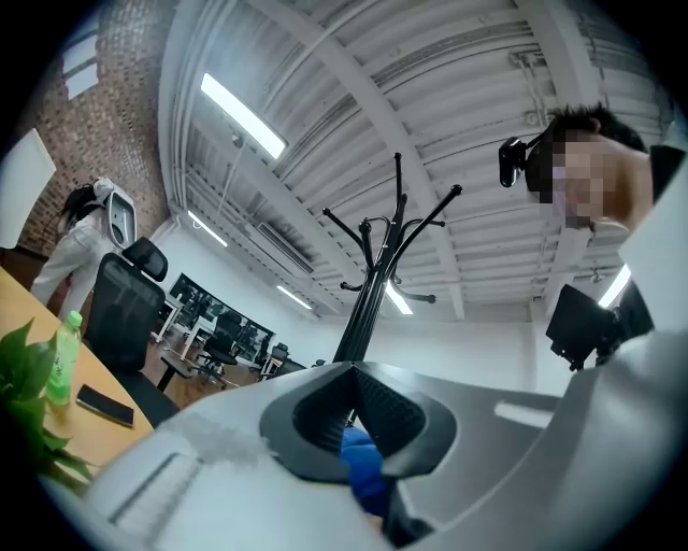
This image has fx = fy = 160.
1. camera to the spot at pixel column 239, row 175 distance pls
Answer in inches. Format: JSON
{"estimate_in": 83.6}
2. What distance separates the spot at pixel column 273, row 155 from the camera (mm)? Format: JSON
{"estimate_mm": 1138}
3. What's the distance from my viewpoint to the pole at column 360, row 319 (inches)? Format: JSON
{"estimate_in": 11.4}
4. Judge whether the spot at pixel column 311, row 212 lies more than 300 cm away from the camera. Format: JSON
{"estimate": false}
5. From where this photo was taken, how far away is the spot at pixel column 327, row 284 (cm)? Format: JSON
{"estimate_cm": 436.4}
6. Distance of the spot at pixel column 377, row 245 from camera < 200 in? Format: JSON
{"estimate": true}
